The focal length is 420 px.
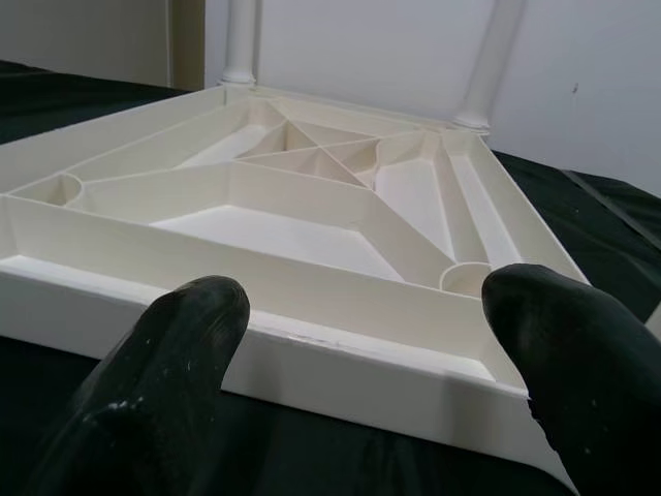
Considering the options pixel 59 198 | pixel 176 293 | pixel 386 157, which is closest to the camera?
pixel 176 293

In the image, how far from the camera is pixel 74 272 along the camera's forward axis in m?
0.170

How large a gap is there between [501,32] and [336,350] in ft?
1.648

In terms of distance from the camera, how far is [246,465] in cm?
13.1

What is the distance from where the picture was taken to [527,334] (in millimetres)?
83

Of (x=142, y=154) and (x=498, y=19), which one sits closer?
(x=142, y=154)

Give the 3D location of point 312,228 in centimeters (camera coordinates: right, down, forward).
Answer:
(-1.2, -0.8, 27.0)

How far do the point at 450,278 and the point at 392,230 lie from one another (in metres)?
0.067

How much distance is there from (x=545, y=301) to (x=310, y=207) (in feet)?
0.668

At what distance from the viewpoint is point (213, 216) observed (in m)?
0.258

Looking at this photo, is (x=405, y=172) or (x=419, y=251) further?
(x=405, y=172)

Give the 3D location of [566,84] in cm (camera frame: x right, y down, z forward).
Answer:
(30.9, -20.5, 54.6)

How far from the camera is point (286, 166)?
0.300 metres

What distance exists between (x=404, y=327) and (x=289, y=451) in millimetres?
63

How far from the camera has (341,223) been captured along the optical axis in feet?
0.900

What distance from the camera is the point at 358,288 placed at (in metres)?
0.162

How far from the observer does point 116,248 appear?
16.7 cm

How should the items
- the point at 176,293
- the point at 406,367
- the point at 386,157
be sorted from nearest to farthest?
the point at 176,293, the point at 406,367, the point at 386,157

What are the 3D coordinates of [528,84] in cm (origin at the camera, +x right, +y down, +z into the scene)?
(26.0, -20.6, 54.9)

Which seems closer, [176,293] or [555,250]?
[176,293]

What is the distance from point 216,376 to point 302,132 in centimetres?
32.1

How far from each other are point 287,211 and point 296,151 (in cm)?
5.1

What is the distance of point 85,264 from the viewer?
0.171m
